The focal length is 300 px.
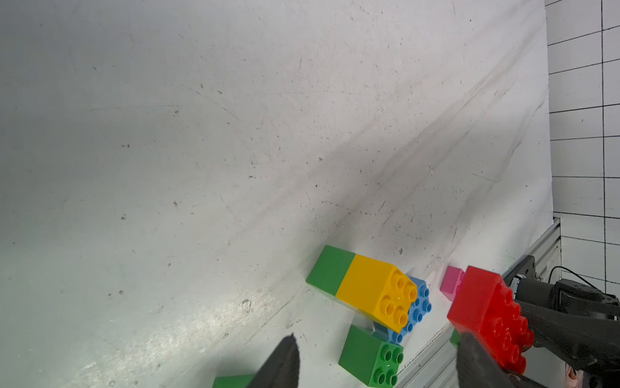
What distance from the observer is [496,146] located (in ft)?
1.386

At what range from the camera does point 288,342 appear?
9.4 cm

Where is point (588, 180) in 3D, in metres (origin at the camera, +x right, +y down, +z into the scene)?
(0.583, -0.025, 0.534)

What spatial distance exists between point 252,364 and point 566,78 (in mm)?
733

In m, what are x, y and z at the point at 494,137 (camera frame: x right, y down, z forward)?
(0.285, -0.081, 0.416)

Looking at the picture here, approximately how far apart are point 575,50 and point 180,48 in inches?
28.26

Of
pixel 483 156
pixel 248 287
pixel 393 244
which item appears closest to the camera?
pixel 248 287

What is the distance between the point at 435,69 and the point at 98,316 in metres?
0.350

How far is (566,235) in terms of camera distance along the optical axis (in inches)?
23.22

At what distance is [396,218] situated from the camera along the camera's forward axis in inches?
11.74

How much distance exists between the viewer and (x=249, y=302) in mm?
219

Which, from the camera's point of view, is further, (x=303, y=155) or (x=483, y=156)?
(x=483, y=156)

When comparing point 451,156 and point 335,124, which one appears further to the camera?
point 451,156

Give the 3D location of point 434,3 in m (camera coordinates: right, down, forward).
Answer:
(0.144, -0.208, 0.318)

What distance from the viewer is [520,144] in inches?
18.73

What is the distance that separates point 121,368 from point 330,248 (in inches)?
5.33

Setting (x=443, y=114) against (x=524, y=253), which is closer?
(x=443, y=114)

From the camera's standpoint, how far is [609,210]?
0.513 meters

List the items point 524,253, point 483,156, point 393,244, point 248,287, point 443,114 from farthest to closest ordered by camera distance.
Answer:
point 524,253
point 483,156
point 443,114
point 393,244
point 248,287

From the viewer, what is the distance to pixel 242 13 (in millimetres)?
204

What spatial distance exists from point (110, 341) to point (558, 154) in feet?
2.526

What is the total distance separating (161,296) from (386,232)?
18.8cm

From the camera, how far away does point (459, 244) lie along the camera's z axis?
369mm
